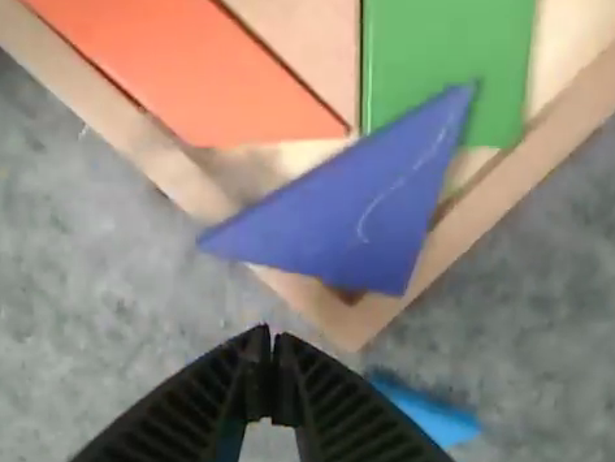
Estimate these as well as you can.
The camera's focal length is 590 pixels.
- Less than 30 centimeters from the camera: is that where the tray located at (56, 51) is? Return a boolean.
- True
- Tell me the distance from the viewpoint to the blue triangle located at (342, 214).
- That's 13 centimeters.
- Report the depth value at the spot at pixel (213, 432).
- Looks like 10 centimeters.
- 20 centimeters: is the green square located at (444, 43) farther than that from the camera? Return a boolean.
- False
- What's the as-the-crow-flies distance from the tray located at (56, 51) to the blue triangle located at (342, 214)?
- Just about 7 centimeters.
